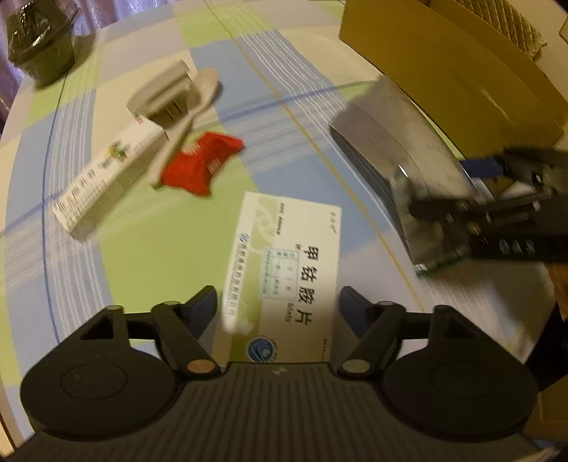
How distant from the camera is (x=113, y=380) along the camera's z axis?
0.046 metres

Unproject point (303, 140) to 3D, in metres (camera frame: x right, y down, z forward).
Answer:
(0.023, -0.083, 0.244)

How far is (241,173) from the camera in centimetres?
22.5

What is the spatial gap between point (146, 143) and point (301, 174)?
0.140 metres

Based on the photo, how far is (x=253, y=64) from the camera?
0.960ft

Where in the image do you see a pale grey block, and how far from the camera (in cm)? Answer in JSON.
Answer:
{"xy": [160, 96], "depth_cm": 20.7}

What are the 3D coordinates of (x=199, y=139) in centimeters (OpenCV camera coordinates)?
(-7.1, -7.8, 22.0)

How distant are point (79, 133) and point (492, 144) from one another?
18.63 inches

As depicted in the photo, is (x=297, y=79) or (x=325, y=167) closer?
(x=325, y=167)

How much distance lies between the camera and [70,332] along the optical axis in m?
0.155

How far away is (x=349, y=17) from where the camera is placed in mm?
294

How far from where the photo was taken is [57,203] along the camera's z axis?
17.4cm

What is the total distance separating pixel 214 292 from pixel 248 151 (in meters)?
0.141

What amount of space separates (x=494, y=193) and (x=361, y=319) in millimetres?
261

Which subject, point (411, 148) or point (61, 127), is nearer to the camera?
point (411, 148)

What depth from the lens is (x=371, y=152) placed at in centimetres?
19.8

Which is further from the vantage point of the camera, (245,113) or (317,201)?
(245,113)

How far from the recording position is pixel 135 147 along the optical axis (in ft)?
0.655
